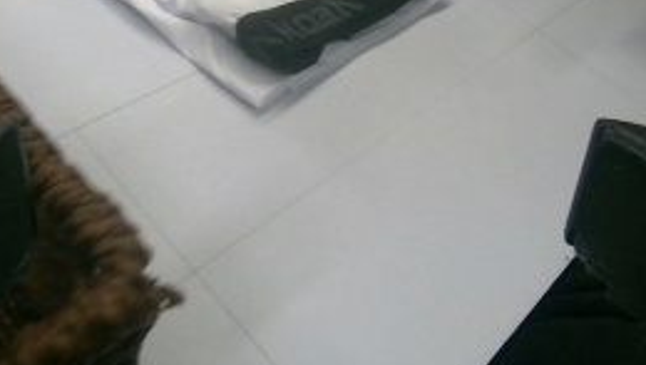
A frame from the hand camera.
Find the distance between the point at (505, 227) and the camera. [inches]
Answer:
11 inches
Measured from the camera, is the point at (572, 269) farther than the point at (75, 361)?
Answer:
yes
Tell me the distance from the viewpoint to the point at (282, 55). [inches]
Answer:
11 inches
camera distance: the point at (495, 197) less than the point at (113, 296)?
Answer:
no
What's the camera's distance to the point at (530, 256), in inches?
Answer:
11 inches
